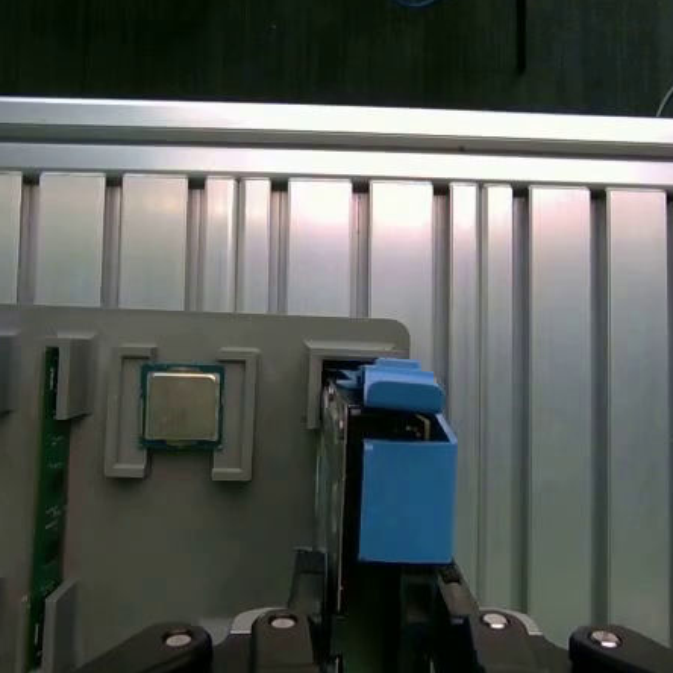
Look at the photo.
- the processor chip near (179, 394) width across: 3.4 centimetres
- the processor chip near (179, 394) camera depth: 26.2 centimetres
